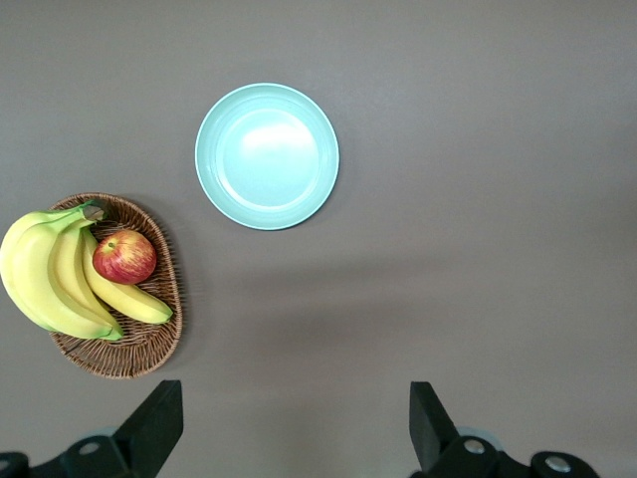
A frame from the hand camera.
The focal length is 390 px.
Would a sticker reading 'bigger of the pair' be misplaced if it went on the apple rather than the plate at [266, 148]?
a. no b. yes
b

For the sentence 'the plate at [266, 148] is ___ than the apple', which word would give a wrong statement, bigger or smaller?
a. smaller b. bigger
a

